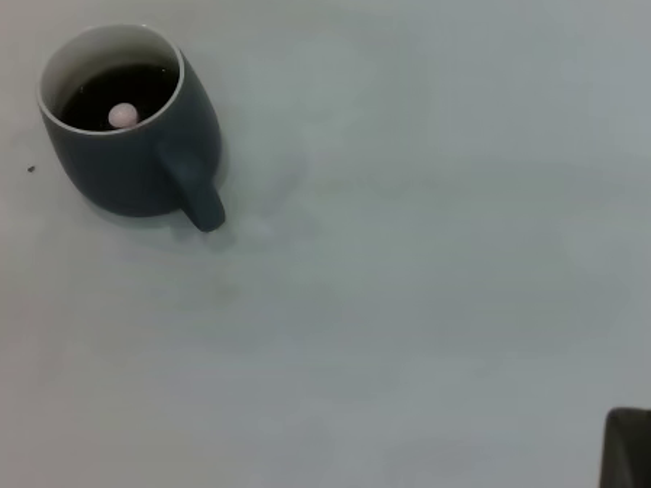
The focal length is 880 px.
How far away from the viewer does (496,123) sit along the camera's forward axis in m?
0.58

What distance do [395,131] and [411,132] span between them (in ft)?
0.03

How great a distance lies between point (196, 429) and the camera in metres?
0.48

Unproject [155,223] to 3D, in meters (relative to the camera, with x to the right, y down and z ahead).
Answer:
(-0.104, -0.013, 0.546)

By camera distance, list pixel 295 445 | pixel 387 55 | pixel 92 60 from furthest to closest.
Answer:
pixel 387 55
pixel 92 60
pixel 295 445

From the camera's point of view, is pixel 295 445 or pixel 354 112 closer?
pixel 295 445

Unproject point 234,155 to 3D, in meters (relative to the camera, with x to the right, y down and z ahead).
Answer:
(-0.059, -0.057, 0.569)

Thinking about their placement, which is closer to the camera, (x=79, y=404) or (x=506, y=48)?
(x=79, y=404)

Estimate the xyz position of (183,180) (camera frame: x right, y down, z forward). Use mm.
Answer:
(-81, -37, 511)

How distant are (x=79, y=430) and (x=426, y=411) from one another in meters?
0.19

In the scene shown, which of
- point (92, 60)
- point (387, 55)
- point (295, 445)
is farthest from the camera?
point (387, 55)

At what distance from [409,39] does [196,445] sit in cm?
31.1

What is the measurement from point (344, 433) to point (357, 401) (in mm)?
19

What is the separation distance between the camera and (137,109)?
21.46 inches

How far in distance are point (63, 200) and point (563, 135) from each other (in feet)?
1.05

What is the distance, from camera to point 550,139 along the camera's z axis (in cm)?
56.8

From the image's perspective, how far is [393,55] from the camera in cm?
60.6

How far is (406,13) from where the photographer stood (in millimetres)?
624

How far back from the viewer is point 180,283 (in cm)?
52.6

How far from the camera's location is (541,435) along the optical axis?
474 mm

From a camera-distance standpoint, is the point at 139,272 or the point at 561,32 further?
the point at 561,32

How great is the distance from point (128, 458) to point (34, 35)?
0.31 m

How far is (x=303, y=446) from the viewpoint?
18.74 inches
